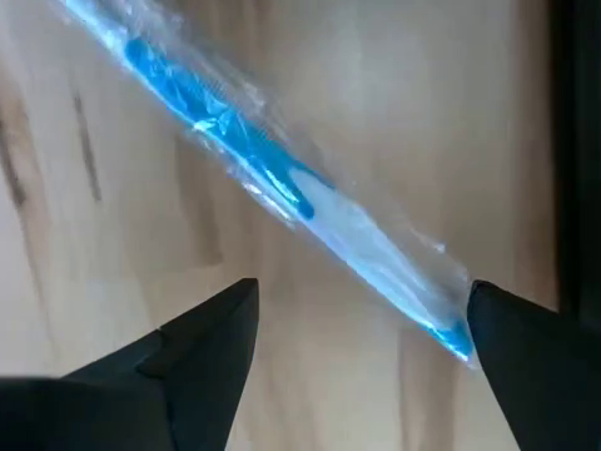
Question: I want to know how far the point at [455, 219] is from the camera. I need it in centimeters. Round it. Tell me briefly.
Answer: About 11 cm.

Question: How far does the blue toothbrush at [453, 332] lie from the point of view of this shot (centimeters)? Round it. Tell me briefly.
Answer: Roughly 12 cm.

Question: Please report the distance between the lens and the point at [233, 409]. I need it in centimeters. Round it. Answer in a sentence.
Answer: I'd estimate 9 cm.

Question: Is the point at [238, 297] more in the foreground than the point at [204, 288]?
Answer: yes

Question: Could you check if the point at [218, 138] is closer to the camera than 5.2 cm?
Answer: no

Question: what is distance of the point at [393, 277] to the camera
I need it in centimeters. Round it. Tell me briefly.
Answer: Approximately 12 cm.

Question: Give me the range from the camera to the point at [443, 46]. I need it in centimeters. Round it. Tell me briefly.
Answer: Roughly 11 cm from the viewpoint.

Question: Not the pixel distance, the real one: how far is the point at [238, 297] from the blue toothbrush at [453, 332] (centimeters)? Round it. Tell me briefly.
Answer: Just about 7 cm.

